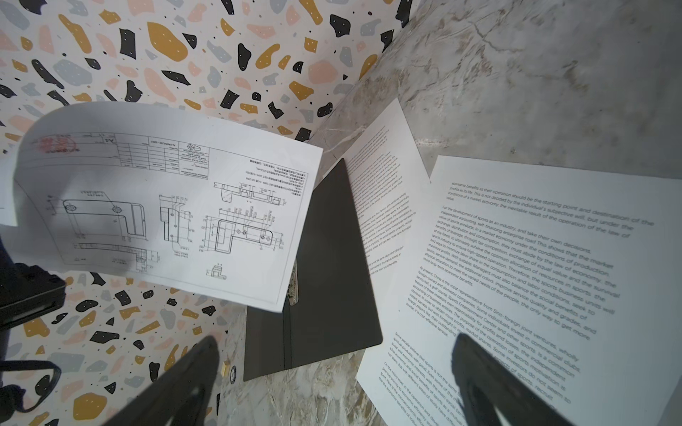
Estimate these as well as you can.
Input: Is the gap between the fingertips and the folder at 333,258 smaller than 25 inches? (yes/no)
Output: Yes
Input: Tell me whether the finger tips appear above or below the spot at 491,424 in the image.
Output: Above
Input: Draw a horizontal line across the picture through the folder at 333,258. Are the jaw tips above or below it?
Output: Below
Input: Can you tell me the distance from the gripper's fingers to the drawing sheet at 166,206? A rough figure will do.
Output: 8 inches
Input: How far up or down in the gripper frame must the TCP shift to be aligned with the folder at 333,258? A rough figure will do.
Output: Down: 7 inches
